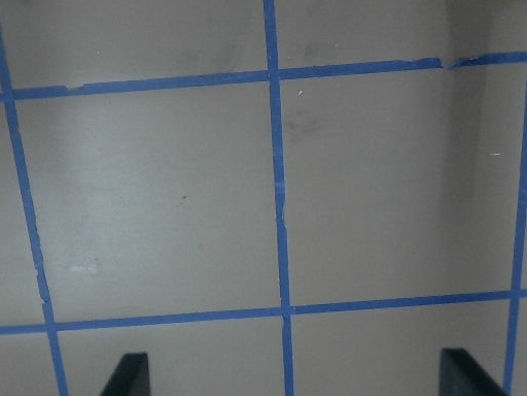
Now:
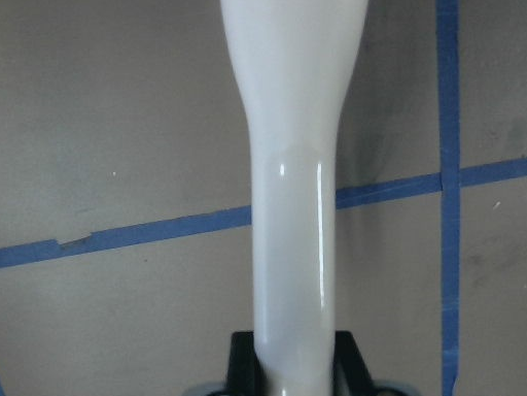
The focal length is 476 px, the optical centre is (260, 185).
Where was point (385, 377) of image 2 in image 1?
[239, 197]
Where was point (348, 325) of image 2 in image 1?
[219, 157]
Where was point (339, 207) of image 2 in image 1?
[213, 84]
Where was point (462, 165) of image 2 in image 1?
[280, 67]
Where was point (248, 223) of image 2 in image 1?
[164, 87]
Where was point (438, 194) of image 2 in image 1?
[267, 82]
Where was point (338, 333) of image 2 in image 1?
on the gripper
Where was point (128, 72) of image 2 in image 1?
[109, 1]
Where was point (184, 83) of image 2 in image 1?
[135, 8]
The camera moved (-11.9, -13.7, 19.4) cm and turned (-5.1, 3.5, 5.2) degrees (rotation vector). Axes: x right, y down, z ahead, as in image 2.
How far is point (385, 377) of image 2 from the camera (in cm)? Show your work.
Match in image 1: (239, 197)
Lens distortion: small
With the camera's turn undone = (239, 197) rotated by (5.1, -3.5, -5.2) degrees = (209, 158)
Disparity in y = 158 - 377 = -219 px
Pixels from centre = 158 - 185 = -27 px
Depth = (focal length * move down - pixels from centre * move ahead) / disparity = (476 * (-13.7) - (-27) * 19.4) / (-219) = (-6521.2 - (-523.8)) / (-219) = -5997.4 / (-219) = 27.4 cm
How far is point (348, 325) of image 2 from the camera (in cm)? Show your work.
Match in image 1: (219, 157)
Lens distortion: small
With the camera's turn undone = (219, 157) rotated by (5.1, -3.5, -5.2) degrees = (185, 119)
Disparity in y = 119 - 325 = -206 px
Pixels from centre = 119 - 185 = -66 px
Depth = (focal length * move down - pixels from centre * move ahead) / disparity = (476 * (-13.7) - (-66) * 19.4) / (-206) = (-6521.2 - (-1280.4)) / (-206) = -5240.8 / (-206) = 25.4 cm
